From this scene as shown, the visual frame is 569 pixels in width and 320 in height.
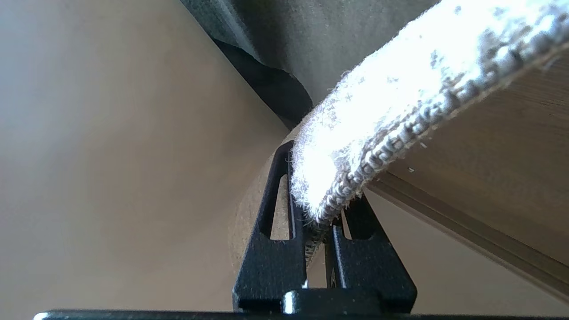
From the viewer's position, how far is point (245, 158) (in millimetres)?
404

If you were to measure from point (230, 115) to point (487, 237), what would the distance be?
2.013ft

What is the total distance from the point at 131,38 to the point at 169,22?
35mm

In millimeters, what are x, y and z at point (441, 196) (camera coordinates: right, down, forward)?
(365, 86, 677)

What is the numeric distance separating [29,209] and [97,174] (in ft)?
0.187

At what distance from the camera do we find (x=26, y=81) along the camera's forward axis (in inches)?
8.06

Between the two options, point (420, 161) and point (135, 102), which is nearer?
point (135, 102)

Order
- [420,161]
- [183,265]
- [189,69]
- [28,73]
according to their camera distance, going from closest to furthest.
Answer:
[28,73]
[189,69]
[183,265]
[420,161]

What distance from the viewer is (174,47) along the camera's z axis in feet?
0.863

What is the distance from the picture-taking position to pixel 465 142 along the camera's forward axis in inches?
17.03

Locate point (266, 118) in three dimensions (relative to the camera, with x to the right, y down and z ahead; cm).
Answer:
(-3.0, -5.9, 39.8)

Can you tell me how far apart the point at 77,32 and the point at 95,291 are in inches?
11.05

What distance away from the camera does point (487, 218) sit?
60.1cm

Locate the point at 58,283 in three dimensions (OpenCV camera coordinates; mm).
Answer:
(-237, 128, 292)

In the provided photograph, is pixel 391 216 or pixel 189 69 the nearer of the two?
pixel 189 69

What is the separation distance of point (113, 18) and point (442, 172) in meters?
0.586

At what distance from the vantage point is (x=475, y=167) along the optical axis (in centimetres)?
47.2

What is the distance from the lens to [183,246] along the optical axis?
39.4cm

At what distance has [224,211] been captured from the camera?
0.422m

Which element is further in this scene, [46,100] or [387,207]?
[387,207]

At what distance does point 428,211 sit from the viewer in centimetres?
70.4

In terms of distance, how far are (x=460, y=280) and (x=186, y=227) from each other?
618 mm

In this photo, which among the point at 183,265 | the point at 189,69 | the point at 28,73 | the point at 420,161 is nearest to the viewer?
the point at 28,73
